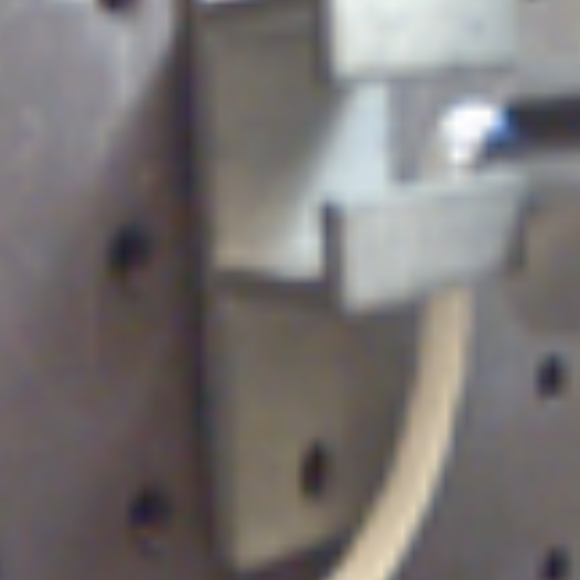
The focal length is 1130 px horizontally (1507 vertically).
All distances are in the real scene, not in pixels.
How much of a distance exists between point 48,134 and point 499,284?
7.5 cm

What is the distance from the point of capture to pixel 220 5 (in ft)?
0.430

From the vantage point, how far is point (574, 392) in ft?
0.604

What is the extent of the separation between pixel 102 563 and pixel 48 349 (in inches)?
0.83

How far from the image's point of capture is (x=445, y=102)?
0.163 m

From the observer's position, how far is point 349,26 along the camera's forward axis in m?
0.118

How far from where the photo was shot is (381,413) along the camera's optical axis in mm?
155

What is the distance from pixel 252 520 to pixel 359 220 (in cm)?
3.8

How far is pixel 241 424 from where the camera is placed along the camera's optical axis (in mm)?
141

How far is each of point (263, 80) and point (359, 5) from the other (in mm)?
24

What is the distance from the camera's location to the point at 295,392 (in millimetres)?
146

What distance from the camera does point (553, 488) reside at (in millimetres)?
182

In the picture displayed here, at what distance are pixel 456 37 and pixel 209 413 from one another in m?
0.047

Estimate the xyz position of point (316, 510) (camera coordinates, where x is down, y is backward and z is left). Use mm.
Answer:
(22, -150, -4)

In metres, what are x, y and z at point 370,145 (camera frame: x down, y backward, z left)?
(-0.015, -0.151, -0.011)

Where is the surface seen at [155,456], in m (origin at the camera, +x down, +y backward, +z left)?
(0.015, -0.138, 0.016)

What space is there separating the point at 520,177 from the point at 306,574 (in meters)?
0.052

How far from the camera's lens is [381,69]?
12.1cm
